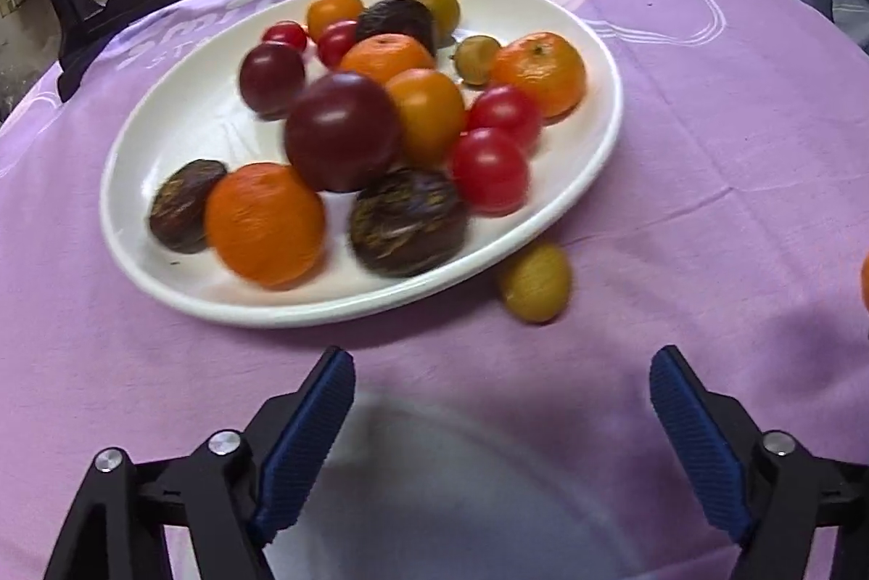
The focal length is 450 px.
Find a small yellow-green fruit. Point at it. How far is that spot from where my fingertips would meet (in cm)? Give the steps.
Where the fingertips would meet: at (500, 353), depth ≈ 13.1 cm
Small yellow-green fruit: at (534, 282), depth ≈ 13.8 cm
Forward = object depth - fingertip depth = 13.8 - 13.1 = 0.7 cm
Right of the fingertips ≈ 1.1 cm
Down from the fingertips ≈ -2.1 cm
Straight-line distance = √(forward² + right² + down²) = √(0.7² + 1.1² + (-2.1)²) = 2.5 cm
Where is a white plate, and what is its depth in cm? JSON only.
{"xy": [583, 165], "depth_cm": 14.8}
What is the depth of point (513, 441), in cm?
12.5
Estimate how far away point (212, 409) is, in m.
0.124
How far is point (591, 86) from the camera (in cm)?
19.3
